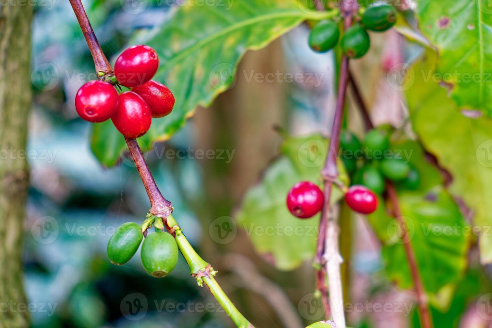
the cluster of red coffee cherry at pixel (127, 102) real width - 3 cm
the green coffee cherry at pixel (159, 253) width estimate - 1 cm
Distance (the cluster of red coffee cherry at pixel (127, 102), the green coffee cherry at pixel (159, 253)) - 5 cm
